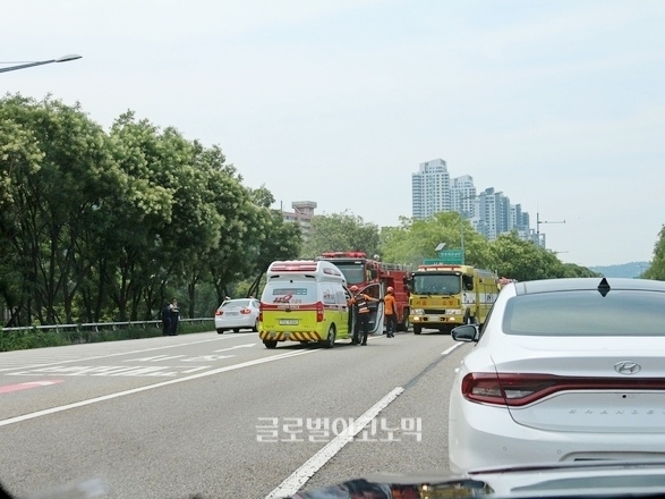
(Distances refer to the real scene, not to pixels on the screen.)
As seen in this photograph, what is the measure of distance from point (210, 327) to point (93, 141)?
817 inches

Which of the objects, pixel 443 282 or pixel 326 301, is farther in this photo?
pixel 443 282

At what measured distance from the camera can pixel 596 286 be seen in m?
7.51

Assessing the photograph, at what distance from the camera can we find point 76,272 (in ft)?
152

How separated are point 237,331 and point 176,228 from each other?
17.1ft

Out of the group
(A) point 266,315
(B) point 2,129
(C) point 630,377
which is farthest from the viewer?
(B) point 2,129

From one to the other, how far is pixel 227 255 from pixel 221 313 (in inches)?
449

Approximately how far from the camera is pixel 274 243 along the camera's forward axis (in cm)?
7264

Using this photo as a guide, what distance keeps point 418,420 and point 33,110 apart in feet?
92.0

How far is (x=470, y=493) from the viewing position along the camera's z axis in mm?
3463

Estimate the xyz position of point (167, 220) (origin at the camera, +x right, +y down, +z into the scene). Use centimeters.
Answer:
(-645, -113, 4284)

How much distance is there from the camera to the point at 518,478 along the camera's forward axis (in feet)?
11.9

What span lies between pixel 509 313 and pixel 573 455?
1.68 metres

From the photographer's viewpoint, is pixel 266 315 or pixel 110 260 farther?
pixel 110 260

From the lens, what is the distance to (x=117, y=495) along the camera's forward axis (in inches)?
301

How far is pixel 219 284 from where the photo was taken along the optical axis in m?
66.4

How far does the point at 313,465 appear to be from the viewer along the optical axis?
881cm

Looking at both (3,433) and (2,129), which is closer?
(3,433)

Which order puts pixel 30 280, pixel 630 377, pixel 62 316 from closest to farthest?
pixel 630 377 < pixel 30 280 < pixel 62 316

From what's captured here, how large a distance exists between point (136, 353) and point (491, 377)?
2143cm

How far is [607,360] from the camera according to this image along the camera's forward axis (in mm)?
5716

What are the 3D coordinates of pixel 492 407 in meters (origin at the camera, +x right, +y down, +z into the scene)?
(0.85, 0.84, 5.85)

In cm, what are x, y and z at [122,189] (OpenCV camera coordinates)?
(-771, -219, 4044)
